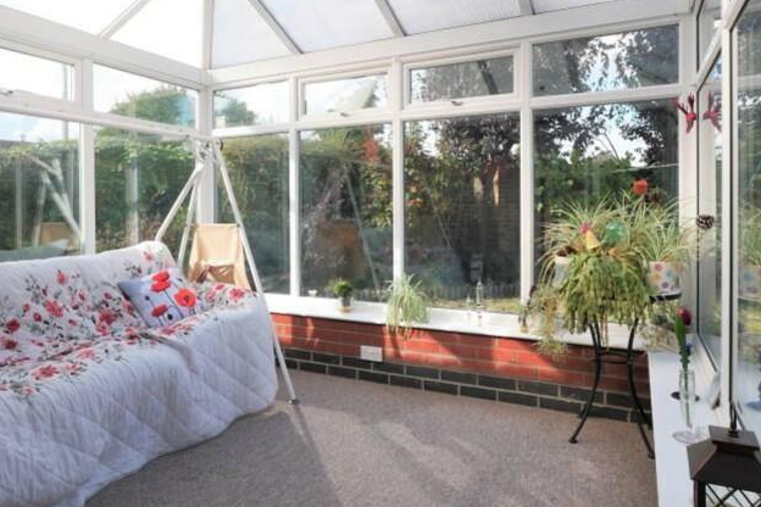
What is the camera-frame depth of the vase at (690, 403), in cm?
156.1
